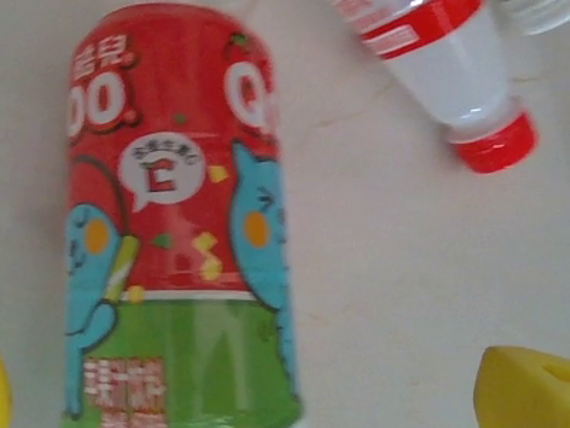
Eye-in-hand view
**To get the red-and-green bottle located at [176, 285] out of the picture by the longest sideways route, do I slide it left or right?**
right

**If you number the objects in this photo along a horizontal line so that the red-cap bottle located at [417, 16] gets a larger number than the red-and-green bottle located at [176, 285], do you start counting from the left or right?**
left

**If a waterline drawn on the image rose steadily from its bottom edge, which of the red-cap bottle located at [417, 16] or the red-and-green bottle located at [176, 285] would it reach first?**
the red-and-green bottle

